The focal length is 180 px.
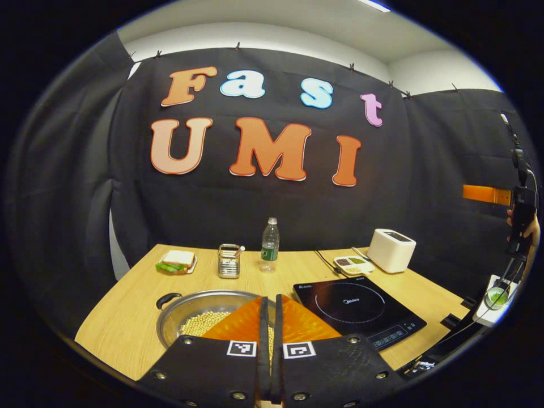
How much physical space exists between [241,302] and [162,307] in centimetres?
22.3

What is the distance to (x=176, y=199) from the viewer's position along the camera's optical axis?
800 mm

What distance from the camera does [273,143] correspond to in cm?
80.0

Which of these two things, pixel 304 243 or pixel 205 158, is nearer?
pixel 205 158

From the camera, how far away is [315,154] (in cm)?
83.8

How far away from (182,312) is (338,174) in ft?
3.003

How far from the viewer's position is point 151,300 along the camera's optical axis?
35.0cm

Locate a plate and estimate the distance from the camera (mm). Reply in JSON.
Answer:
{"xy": [192, 267], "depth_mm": 564}

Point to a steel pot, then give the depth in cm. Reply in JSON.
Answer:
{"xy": [194, 309], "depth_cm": 32.9}

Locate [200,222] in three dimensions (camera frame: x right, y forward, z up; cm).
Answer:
(-35.5, 84.5, -10.6)

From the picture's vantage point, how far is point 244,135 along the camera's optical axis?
77.0 cm

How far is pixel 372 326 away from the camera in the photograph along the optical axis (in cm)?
27.2

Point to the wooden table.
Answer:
[134, 317]

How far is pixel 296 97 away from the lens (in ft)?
2.472

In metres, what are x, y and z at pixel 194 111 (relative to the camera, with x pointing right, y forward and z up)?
(-0.371, 0.708, 0.505)

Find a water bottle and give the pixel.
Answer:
[269,243]

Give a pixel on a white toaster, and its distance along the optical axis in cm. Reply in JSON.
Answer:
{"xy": [390, 249], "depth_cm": 58.3}

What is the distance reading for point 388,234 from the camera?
25.59 inches

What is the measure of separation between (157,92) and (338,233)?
134.0 cm

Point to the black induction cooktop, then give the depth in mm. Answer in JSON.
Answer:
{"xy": [358, 303], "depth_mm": 367}

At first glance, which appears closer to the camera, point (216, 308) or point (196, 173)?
point (216, 308)

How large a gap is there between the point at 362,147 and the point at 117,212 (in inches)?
53.91
